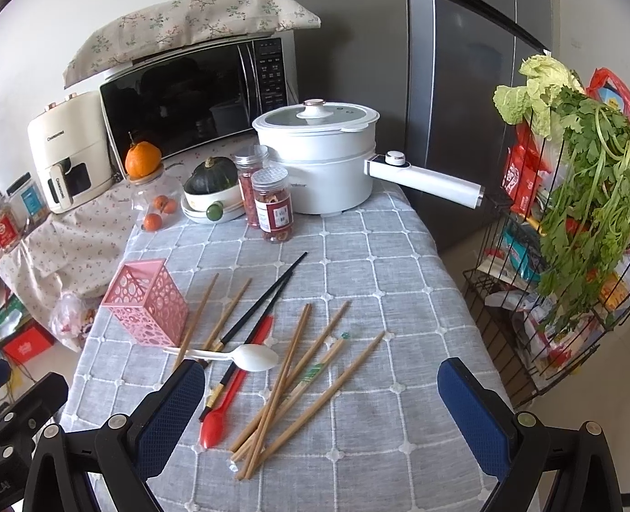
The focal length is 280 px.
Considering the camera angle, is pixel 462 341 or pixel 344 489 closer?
pixel 344 489

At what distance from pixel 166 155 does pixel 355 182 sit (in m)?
0.455

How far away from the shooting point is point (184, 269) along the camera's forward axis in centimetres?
44.4

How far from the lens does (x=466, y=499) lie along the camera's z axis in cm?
15.7

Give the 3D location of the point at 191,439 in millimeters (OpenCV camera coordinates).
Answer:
(-137, 194, 234)

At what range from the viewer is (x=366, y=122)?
0.415 meters

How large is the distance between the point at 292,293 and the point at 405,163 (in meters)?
0.292

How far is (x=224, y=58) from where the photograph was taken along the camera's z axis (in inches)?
20.05

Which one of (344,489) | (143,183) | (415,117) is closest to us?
(344,489)

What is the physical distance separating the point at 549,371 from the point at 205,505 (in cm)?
51.7

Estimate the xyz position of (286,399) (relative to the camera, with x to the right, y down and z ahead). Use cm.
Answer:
(-3.2, 15.3, 27.1)

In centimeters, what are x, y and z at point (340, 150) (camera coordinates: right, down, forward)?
(4.1, -17.3, 43.3)

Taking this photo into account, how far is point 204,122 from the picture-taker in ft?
1.940

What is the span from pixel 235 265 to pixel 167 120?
1.343ft

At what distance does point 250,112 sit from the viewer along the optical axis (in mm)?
627

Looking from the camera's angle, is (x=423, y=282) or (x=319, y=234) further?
(x=319, y=234)

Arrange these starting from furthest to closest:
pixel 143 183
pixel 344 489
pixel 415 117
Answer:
1. pixel 415 117
2. pixel 143 183
3. pixel 344 489

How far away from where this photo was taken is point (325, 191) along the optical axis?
0.480 meters

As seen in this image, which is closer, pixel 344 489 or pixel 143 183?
pixel 344 489

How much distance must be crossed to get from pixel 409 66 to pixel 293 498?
74.3 centimetres

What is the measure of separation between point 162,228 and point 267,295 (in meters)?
0.335

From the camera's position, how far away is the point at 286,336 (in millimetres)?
338

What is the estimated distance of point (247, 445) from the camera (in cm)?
22.8
